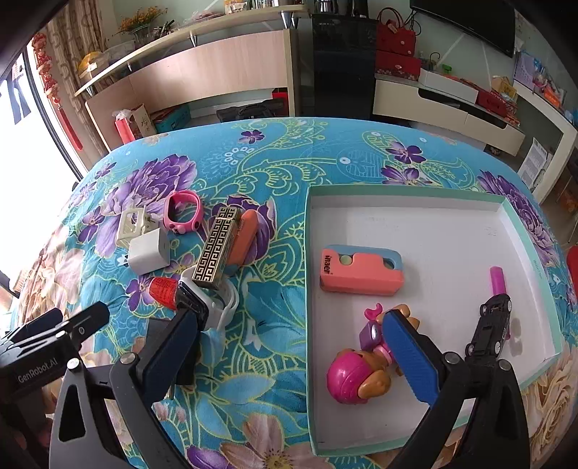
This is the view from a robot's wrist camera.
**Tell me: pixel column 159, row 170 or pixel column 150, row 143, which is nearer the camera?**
That's pixel column 159, row 170.

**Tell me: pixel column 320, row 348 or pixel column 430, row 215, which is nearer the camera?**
That's pixel column 320, row 348.

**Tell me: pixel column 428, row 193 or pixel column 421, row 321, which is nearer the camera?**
That's pixel column 421, row 321.

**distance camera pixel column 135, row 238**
Approximately 20.6 centimetres.

